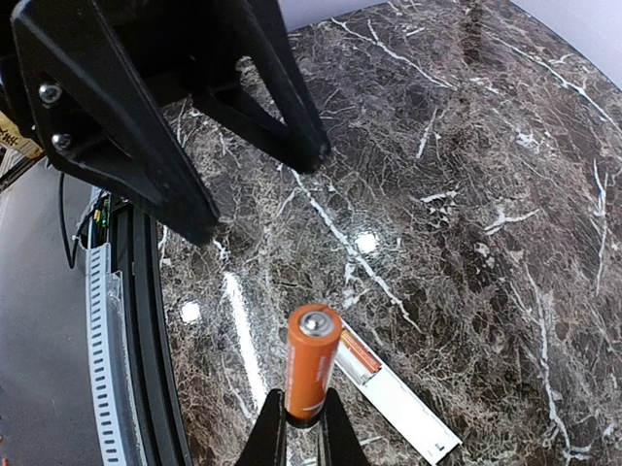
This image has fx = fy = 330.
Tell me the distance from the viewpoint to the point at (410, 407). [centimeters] 22.3 cm.
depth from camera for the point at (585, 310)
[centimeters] 22.9 cm.
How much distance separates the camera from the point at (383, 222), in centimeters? 32.2 cm.
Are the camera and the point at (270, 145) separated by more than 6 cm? Yep.
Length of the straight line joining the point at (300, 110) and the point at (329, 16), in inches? 22.4 in.
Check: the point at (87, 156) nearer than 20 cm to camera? Yep.
